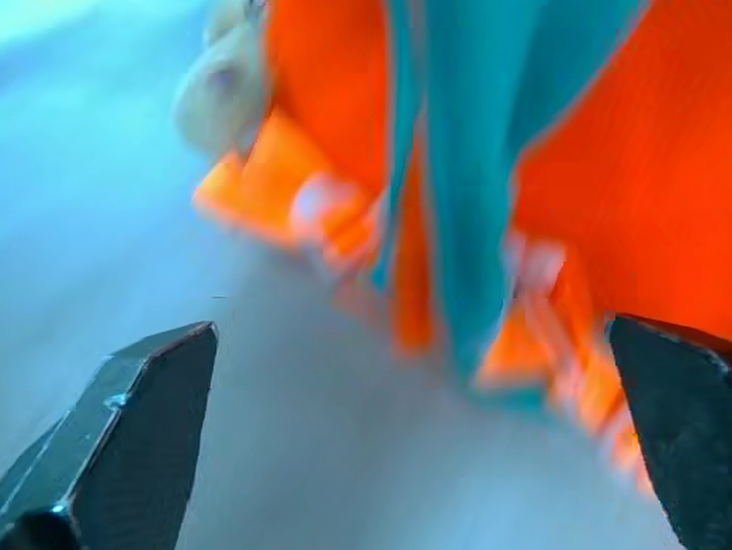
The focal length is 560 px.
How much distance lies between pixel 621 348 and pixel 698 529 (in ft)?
0.11

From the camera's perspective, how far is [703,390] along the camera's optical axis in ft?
0.25

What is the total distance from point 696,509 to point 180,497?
75 millimetres

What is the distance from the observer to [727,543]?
7.1cm

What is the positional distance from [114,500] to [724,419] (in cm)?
7.7

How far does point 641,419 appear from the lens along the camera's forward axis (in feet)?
0.31

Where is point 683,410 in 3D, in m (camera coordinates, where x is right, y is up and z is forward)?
(0.047, -0.020, 0.081)

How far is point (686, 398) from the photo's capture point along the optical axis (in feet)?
0.26

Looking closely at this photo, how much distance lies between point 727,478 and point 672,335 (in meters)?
0.02

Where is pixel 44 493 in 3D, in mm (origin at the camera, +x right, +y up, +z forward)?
(-34, -23, 58)

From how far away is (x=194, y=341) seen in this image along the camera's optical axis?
9.2 cm

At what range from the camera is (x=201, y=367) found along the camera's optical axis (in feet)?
0.31

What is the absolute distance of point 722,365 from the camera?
0.07 m

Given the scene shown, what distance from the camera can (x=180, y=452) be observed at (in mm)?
84

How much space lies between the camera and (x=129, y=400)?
69 millimetres

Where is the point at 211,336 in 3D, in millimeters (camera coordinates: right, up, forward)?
(-28, -11, 100)
